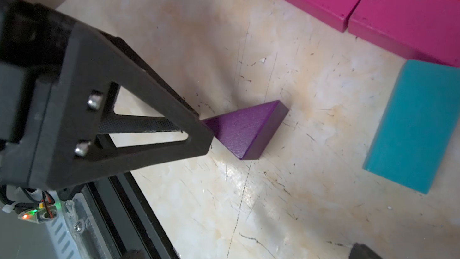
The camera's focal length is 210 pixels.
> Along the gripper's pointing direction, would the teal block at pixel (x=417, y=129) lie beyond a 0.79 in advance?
yes
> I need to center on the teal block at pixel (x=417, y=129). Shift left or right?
right
